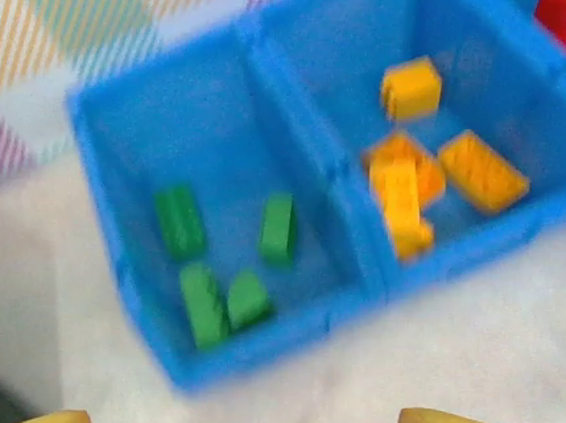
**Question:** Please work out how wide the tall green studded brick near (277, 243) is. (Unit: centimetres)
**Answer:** 2.7 cm

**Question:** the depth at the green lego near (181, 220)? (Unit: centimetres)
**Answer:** 43.3 cm

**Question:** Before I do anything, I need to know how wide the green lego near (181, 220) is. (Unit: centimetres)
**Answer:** 3.4 cm

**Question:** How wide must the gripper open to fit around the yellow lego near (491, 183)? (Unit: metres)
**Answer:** 0.039 m

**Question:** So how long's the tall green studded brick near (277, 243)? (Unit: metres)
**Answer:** 0.056 m

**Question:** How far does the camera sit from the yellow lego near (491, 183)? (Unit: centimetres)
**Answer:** 38.9 cm

